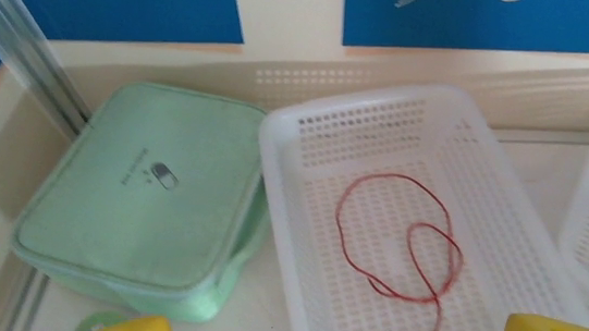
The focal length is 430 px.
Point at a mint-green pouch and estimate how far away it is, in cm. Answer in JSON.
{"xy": [146, 200], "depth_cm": 45.8}
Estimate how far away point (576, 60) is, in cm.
55.4
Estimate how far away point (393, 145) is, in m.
0.585
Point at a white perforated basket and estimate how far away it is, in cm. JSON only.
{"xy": [298, 245], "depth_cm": 45.4}
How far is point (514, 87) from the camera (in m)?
0.596
